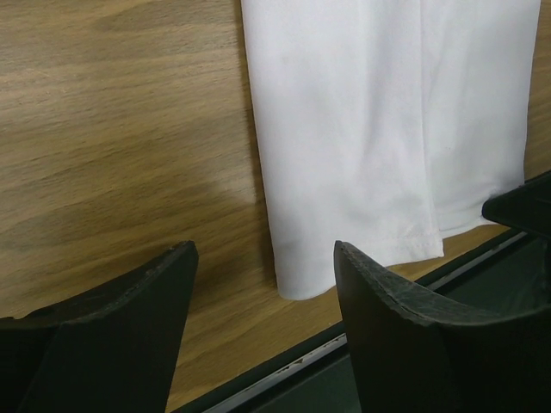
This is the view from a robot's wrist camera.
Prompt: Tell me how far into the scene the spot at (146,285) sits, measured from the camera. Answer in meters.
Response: 0.094 meters

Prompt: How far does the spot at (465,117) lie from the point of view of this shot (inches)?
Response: 8.6 inches

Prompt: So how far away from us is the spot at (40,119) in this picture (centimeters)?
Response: 12.2 centimeters

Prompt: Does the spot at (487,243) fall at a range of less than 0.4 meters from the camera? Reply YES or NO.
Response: YES

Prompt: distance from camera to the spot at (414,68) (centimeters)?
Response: 18.6 centimeters

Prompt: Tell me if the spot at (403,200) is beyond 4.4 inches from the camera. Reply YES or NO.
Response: YES

